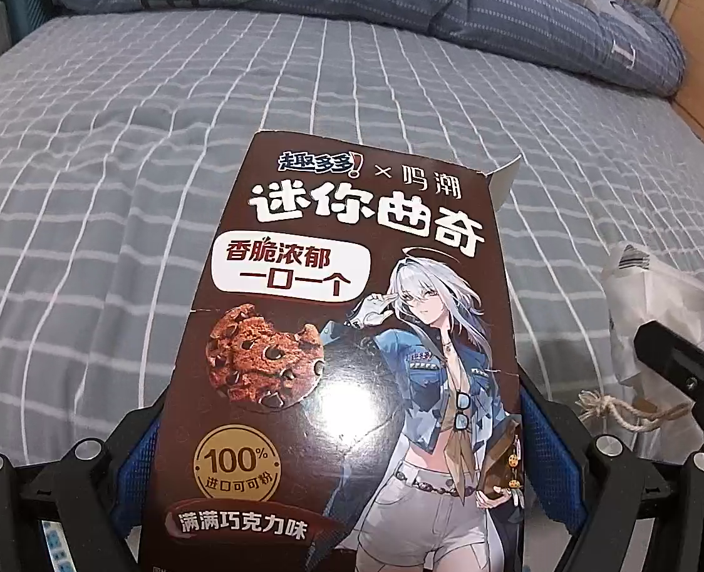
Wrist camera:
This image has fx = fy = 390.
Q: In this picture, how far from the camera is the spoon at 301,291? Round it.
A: Can't see any spoon.
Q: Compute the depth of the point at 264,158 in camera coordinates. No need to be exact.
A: 123 mm.
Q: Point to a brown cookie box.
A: 351,372
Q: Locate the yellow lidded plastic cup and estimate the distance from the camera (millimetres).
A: Yellow lidded plastic cup not visible.
